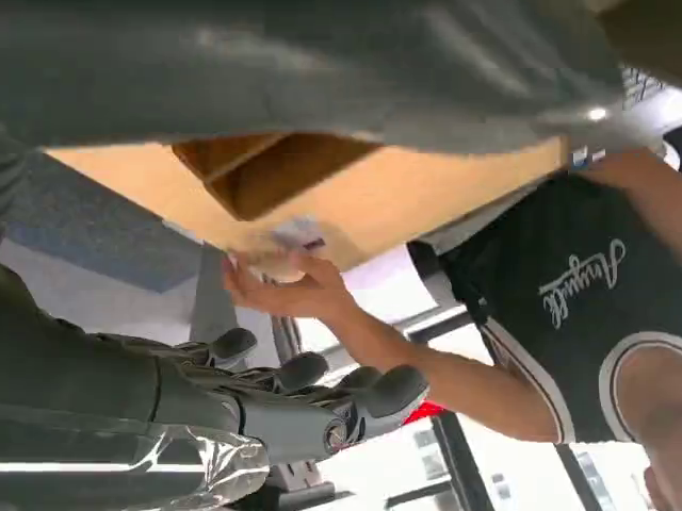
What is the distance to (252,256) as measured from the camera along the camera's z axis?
0.59 metres

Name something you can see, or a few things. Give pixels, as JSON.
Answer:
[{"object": "small pale card", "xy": [292, 237]}]

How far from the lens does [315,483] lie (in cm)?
126.1

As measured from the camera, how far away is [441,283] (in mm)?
1096

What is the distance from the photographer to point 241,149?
0.24 metres

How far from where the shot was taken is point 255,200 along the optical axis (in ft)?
0.85
